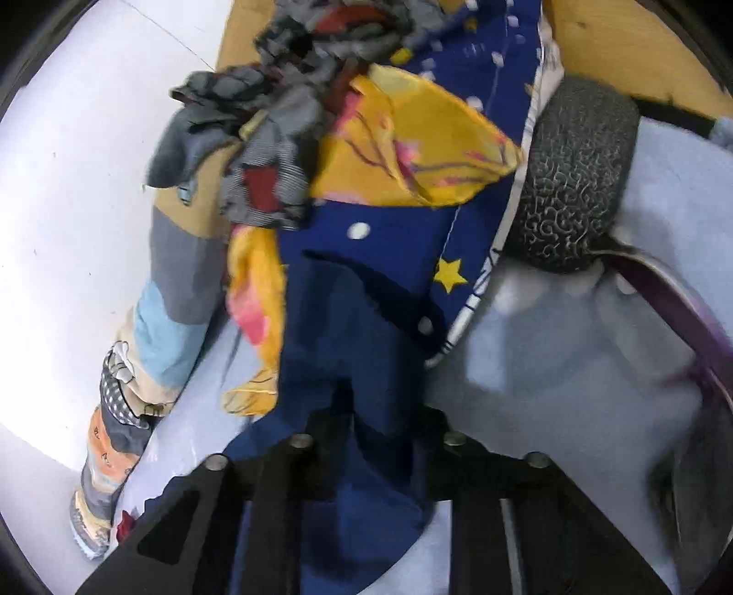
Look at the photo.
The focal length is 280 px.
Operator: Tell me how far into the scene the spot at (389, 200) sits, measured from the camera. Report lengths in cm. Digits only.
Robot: 10.0
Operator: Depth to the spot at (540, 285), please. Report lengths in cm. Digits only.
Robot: 10.9
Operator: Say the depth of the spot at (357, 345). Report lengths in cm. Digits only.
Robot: 10.2
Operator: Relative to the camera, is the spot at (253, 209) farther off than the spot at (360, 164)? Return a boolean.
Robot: true
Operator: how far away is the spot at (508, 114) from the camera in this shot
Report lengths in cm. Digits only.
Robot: 8.5
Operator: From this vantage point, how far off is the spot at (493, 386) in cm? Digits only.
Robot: 10.7
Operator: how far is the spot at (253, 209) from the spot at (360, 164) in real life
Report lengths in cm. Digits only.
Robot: 6.5
